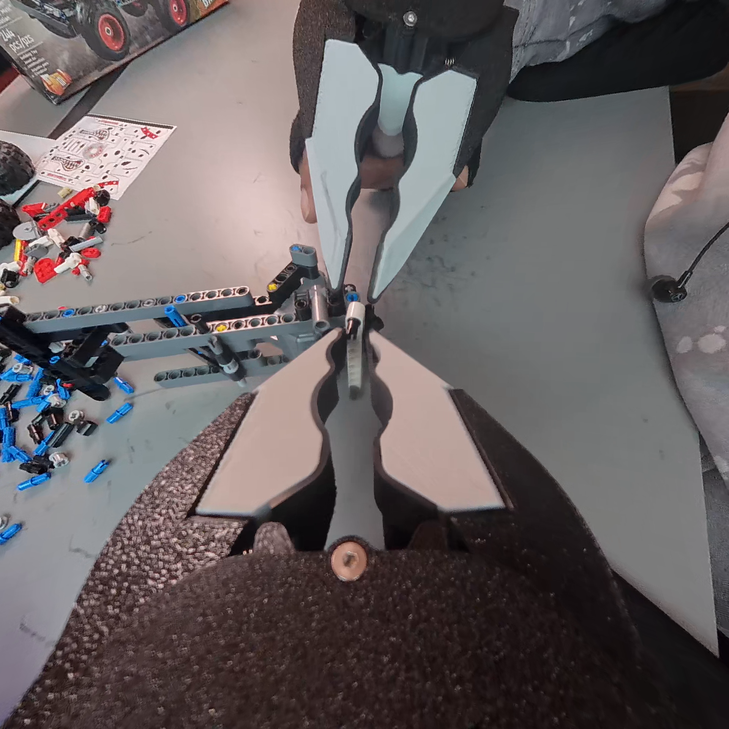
nearest to cam (the grey table seen at (512, 355)|the sticker sheet seen at (107, 153)) = the grey table
distance from camera to pixel (103, 609) = 4.9 cm
3D dist the grey table seen at (512, 355) to the sticker sheet seen at (107, 153) = 44.3 cm
pixel (392, 132) depth beyond the pale axle seen at (354, 316) = 3.5 cm
